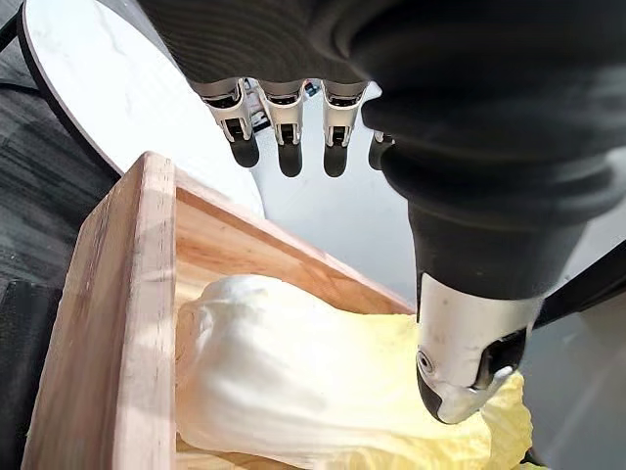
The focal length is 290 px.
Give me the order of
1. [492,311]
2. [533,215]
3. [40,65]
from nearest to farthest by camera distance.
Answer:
[533,215] → [492,311] → [40,65]

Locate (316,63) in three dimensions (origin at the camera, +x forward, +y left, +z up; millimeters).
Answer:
(80, 1, 49)

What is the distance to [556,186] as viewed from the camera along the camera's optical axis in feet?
0.181

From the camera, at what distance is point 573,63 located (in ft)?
0.143

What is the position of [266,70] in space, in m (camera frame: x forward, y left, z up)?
(0.086, 0.016, 0.050)

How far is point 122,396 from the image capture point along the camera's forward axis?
0.083 metres

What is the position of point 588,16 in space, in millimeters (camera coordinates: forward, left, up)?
(39, -36, 31)

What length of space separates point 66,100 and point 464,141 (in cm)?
62.6

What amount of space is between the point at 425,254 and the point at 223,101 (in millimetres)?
110

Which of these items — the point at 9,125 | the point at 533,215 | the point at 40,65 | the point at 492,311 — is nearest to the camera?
the point at 533,215

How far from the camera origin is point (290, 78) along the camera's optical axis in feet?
0.294

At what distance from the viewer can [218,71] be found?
9.0 centimetres

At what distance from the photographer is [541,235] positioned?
62mm

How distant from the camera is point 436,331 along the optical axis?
0.093 meters

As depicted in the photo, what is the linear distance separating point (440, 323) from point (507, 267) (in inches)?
1.14

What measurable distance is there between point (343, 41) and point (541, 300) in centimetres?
7.9

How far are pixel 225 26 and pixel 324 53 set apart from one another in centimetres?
2.4

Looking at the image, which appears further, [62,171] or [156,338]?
[62,171]

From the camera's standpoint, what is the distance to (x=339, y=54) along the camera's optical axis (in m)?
0.065

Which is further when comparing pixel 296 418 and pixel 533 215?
pixel 296 418

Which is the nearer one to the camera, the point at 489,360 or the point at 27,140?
the point at 489,360

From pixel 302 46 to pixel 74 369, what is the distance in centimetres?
13.6

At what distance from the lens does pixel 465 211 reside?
0.062 m
